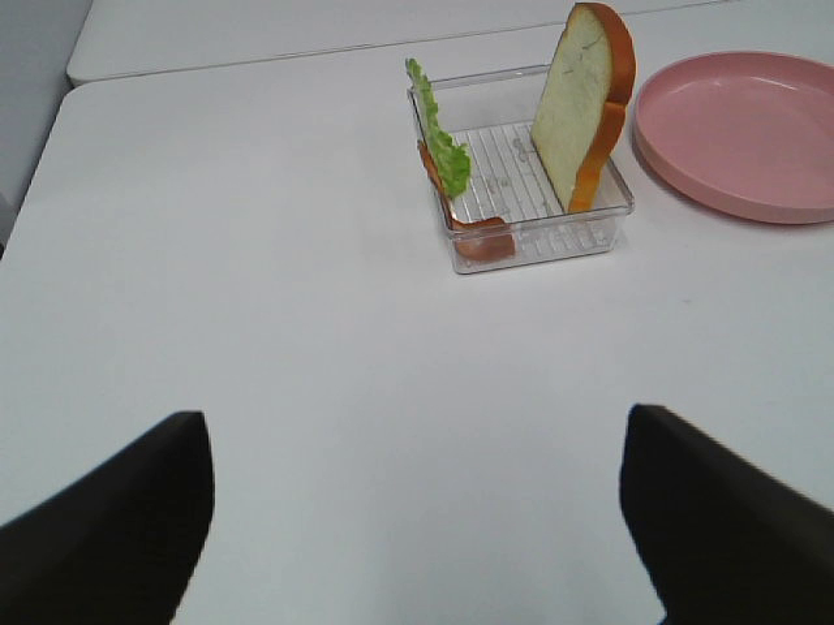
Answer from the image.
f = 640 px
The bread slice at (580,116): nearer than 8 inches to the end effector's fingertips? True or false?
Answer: False.
